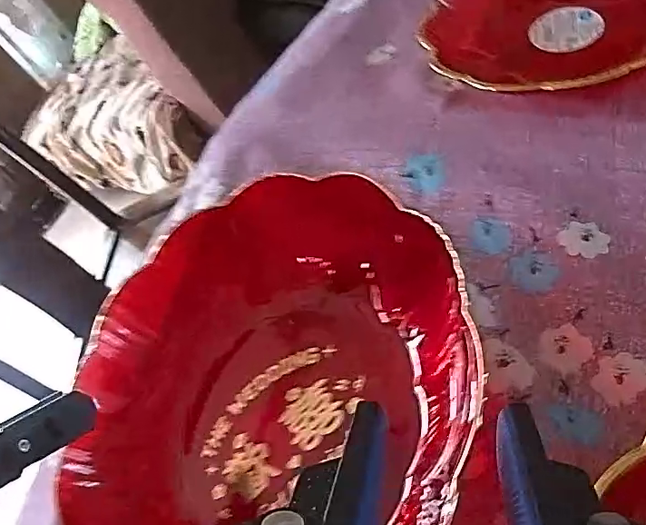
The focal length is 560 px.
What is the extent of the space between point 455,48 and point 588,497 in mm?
261

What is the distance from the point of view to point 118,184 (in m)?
1.974

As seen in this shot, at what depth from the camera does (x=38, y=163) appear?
36.22 inches

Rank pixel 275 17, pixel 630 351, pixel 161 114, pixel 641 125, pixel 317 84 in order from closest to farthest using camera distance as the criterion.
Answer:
pixel 630 351 < pixel 641 125 < pixel 317 84 < pixel 275 17 < pixel 161 114

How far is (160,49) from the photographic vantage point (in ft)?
4.028

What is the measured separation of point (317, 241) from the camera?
0.830ft

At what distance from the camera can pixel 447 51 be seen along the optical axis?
0.283 meters

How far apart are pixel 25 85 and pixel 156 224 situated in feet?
7.596

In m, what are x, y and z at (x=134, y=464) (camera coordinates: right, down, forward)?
(-0.094, 0.095, 0.247)

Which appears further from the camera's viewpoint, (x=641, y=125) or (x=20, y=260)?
(x=20, y=260)

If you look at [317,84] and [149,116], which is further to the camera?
[149,116]

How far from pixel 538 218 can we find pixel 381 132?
112mm

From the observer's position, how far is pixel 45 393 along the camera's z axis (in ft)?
2.674

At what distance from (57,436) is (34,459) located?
14 mm

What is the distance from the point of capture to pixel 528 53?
276 millimetres

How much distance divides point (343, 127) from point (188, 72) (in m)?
1.077

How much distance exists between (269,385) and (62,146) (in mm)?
2180

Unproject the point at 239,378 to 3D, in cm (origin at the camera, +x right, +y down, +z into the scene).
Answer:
(-4.1, 5.5, 26.3)

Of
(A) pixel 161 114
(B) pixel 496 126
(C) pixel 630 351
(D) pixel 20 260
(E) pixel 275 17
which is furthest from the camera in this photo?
(A) pixel 161 114

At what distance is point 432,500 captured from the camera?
141 mm

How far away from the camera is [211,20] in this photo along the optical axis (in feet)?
4.058

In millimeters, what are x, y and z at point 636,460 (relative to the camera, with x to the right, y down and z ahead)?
(86, 56, 132)

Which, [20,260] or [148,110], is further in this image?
[148,110]
